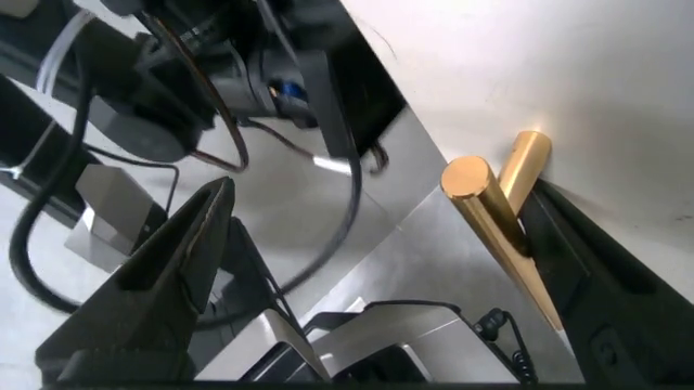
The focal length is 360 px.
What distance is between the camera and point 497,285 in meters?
0.730

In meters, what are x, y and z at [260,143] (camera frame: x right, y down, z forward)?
(-0.154, -0.090, 0.638)

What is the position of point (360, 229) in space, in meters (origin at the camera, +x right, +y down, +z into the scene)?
(0.036, 0.090, 0.885)

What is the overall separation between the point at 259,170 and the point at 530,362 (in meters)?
0.571

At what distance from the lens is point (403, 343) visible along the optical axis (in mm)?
621

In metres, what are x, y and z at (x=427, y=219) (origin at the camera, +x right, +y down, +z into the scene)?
(0.204, 0.066, 0.886)

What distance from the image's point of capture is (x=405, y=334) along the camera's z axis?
628mm

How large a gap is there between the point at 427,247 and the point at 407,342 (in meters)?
0.289

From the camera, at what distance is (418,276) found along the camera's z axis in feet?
2.794

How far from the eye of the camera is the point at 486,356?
58.4 centimetres

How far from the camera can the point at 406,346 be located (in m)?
0.618

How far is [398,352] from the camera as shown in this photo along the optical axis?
619mm

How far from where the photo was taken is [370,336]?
0.646 m

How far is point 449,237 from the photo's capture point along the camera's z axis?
0.834 metres

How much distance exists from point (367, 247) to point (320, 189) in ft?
0.831

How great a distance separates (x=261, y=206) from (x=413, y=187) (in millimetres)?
356
